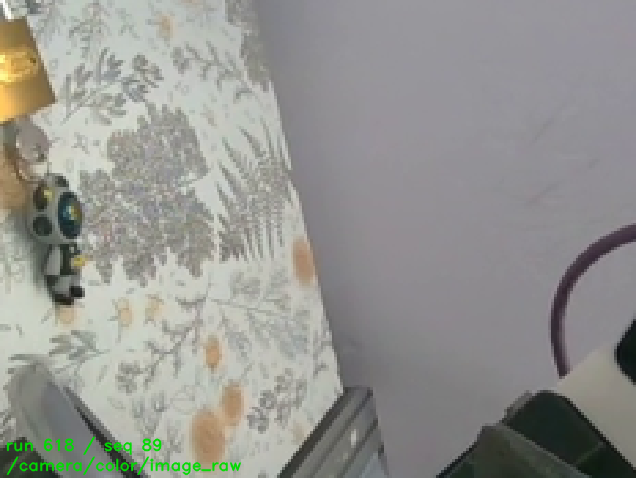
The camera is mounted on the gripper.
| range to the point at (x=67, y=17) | 43.1 centimetres |
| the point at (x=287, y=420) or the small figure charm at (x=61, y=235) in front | The small figure charm at (x=61, y=235) |
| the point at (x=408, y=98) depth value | 67.2 centimetres |
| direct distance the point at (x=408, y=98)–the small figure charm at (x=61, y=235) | 37.5 centimetres |
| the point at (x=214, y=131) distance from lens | 56.2 centimetres |
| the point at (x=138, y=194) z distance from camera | 46.3 centimetres |
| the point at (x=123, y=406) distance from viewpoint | 41.5 centimetres |
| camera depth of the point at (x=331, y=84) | 68.7 centimetres |
